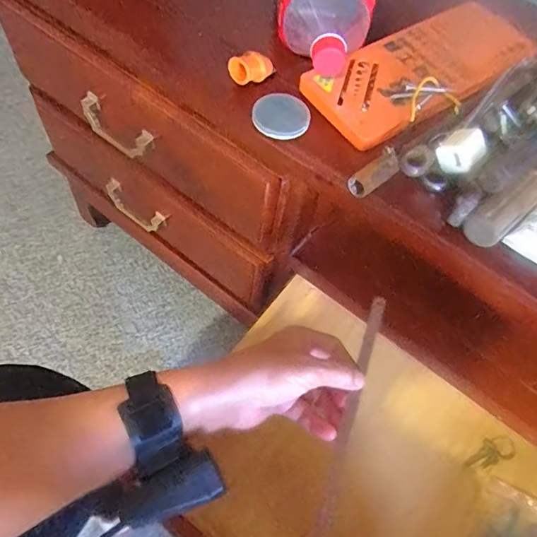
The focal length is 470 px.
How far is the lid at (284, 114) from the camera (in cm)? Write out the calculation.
Edges: (251, 117), (311, 117)
Real size ≈ 5.6 cm
Size in the image = 311 - 251 = 60 px
Distance from the camera = focal length * real size / size in the image = 470 * 5.6 / 60 = 43.9 cm
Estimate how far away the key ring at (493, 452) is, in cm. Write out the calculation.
Edges: (463, 463), (514, 445)
Real size ≈ 7.1 cm
Size in the image = sqrt((514 - 463)^2 + (463 - 445)^2) = 54 px
Distance from the camera = focal length * real size / size in the image = 470 * 7.1 / 54 = 61.8 cm
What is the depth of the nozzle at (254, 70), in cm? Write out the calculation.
Edges: (227, 68), (274, 68)
Real size ≈ 4.5 cm
Size in the image = 274 - 227 = 47 px
Distance from the camera = focal length * real size / size in the image = 470 * 4.5 / 47 = 45.0 cm
